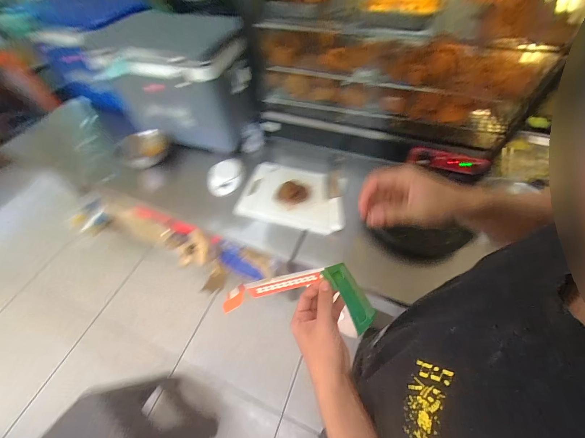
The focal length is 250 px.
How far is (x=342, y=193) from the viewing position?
2.874 ft

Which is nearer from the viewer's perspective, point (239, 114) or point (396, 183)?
point (396, 183)

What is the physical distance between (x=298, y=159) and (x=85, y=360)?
150.8 cm

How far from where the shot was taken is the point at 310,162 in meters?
1.04

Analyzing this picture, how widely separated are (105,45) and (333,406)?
1.70m

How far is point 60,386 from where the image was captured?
4.016 feet

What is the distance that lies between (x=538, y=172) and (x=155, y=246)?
194.5 cm

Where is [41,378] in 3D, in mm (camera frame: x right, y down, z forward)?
(-1494, 955, 1499)

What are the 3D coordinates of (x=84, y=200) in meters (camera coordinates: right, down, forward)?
(-1.263, -0.113, 1.527)

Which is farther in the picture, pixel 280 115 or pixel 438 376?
pixel 280 115

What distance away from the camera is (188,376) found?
1.30 metres

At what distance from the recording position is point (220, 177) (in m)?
0.97

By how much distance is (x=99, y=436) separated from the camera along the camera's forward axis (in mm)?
768

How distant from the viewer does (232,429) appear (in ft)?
4.02

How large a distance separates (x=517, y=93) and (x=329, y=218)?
2.106 ft

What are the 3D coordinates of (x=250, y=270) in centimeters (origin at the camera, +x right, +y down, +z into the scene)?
(-20.5, 25.2, 123.1)

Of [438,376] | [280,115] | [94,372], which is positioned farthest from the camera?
[94,372]

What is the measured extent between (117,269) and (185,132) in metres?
1.21

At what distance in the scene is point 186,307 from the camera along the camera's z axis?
54.92 inches

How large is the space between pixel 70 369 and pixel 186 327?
57.8cm

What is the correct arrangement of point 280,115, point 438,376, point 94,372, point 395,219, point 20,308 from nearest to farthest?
point 438,376
point 395,219
point 280,115
point 94,372
point 20,308

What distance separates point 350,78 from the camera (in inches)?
34.31

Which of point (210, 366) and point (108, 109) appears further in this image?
point (210, 366)
